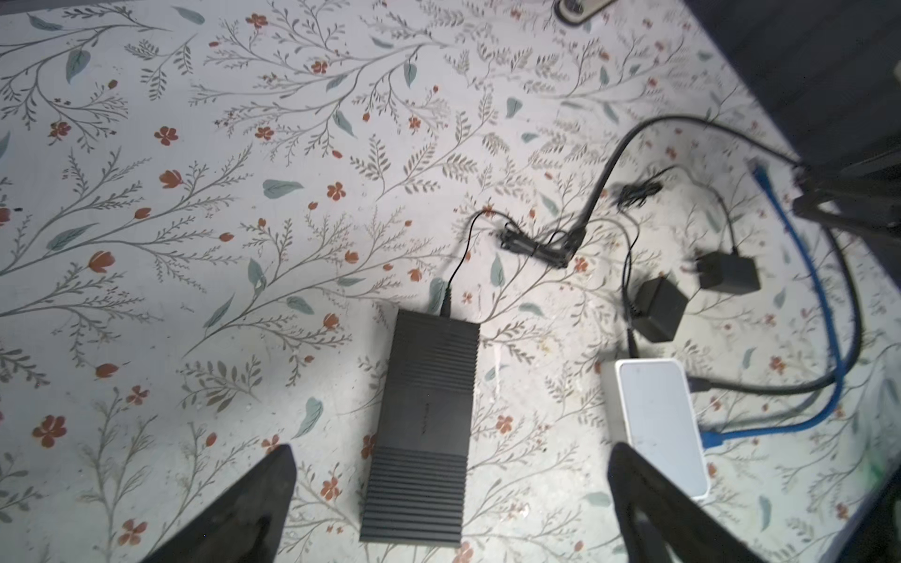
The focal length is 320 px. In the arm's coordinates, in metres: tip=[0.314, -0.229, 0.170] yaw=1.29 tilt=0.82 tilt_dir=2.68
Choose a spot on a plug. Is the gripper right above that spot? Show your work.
Plug: pixel (575, 239)
Going straight down, the gripper lands at: (410, 428)
Gap right in the image ≈ 0.161 m
Gap up in the image ≈ 0.158 m
Image right, in the arm's axes = (cos(yaw), sin(yaw)) = (cos(1.29), sin(1.29)) = (0.277, 0.961)
Image up, in the arm's axes = (-sin(yaw), cos(yaw)) = (-0.961, 0.277)
Move = gap right × image right + gap up × image up = 0.161 × (0.277, 0.961) + 0.158 × (-0.961, 0.277) = (-0.107, 0.198) m
New position = tip + move = (0.314, -0.229) + (-0.107, 0.198) = (0.207, -0.031) m
Length of the move = √((-0.107)² + 0.198²) = 0.225 m
Lined up (within 0.02 m)? 0.225 ≥ 0.02, so no
